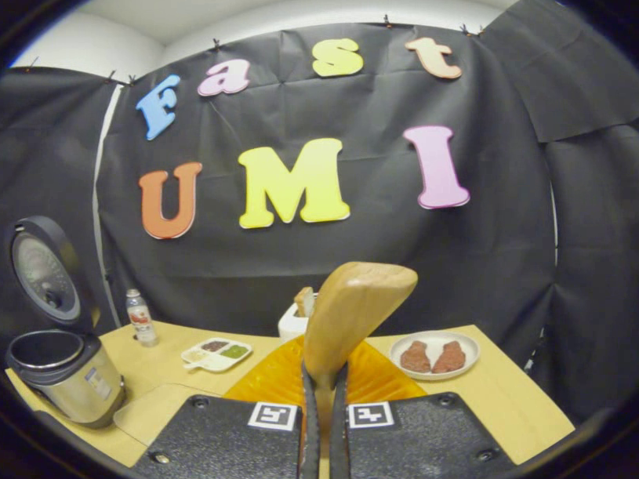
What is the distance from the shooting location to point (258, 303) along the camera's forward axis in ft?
2.514

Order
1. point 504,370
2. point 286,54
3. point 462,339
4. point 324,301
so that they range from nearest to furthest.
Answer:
point 324,301, point 504,370, point 462,339, point 286,54

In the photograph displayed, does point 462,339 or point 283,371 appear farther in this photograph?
point 462,339

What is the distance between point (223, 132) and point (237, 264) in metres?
0.545

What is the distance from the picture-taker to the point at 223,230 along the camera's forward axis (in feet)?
2.577

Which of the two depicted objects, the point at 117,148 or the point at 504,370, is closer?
the point at 504,370

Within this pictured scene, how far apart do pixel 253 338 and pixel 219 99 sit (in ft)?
3.254

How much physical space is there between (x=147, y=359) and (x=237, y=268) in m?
0.439

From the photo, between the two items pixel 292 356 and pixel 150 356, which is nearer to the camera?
pixel 292 356

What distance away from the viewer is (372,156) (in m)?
0.729

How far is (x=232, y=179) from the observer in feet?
2.586

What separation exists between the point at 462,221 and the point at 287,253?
0.549 metres

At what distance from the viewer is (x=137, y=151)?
2.662 feet

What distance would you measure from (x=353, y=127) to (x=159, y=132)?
0.786 m

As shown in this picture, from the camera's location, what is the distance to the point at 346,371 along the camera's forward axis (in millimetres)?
99

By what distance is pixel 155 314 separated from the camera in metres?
0.823

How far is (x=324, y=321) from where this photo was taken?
0.298 ft

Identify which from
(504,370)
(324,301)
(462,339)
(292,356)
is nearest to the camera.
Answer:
(324,301)

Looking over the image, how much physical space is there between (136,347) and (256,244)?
1.812 ft

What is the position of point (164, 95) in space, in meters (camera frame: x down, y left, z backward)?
(-0.743, 0.709, -0.794)

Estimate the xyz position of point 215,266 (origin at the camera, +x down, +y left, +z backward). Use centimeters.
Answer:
(10.2, 34.8, -78.5)

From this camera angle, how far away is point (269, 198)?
779mm

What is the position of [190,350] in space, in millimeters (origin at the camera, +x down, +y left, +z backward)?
(341, 346, -548)
